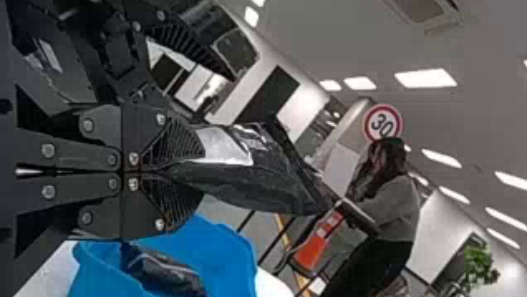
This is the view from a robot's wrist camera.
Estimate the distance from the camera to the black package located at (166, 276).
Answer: The camera is 480 millimeters from the black package located at (166, 276).
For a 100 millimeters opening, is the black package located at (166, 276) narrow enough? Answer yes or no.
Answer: yes
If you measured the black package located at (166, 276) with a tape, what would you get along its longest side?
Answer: close to 119 millimeters
